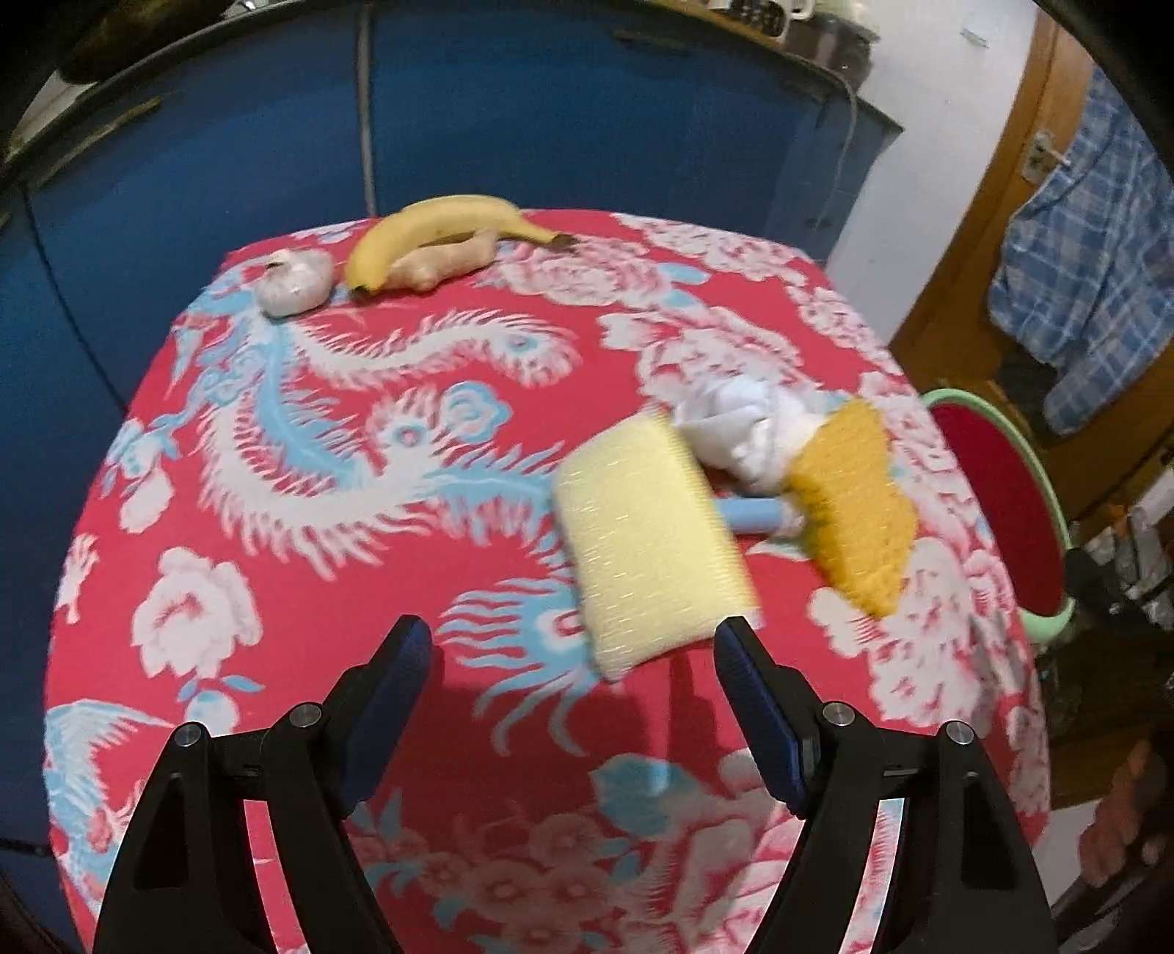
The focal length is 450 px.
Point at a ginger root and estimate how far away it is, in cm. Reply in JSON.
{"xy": [422, 269], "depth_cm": 23.7}
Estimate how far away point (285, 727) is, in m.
0.063
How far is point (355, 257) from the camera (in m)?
0.223
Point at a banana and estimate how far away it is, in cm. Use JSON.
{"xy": [446, 216], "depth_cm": 26.5}
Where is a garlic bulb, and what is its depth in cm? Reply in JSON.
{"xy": [295, 282], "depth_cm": 20.9}
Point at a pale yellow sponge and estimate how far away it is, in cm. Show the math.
Pixel: (658, 561)
Opposite edges: (576, 570), (715, 507)
Size in the image = sqrt((715 - 576)^2 + (570 - 507)^2) = 153 px
Physical size ≈ 5.2 cm
Distance from the camera = focal length * physical size / size in the image = 450 * 5.2 / 153 = 15.3 cm
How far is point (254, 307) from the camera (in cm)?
23.4
